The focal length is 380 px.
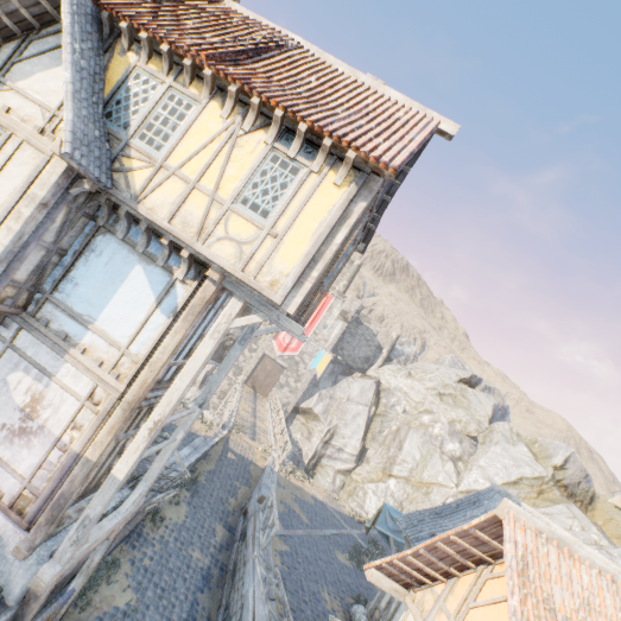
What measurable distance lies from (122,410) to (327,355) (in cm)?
390

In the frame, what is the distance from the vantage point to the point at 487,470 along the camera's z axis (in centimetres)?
3351

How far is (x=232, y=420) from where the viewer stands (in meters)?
25.0

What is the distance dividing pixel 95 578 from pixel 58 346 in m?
7.75

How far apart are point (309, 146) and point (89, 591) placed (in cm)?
1279

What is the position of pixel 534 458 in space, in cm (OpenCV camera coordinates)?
(1910, 1269, 3408)

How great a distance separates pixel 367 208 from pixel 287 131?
2085 millimetres

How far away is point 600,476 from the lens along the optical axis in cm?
7461

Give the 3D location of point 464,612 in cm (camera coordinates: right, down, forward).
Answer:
(273, 539, 708)

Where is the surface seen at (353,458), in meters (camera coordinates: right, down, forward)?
(4.17, 14.88, 38.77)

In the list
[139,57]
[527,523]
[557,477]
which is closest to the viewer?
[527,523]

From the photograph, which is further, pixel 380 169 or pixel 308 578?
pixel 308 578

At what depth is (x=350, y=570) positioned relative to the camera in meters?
16.5

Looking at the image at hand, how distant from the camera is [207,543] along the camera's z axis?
14413 millimetres

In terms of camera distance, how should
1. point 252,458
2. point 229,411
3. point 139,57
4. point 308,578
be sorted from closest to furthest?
point 139,57 < point 308,578 < point 252,458 < point 229,411

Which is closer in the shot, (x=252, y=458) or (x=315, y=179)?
(x=315, y=179)

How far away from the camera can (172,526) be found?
1402 centimetres

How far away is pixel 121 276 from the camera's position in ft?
24.1

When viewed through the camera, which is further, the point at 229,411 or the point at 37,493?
the point at 229,411

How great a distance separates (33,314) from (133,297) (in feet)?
6.67

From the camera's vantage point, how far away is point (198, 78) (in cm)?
724

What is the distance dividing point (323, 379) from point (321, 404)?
310 cm

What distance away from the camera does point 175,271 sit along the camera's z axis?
7320mm
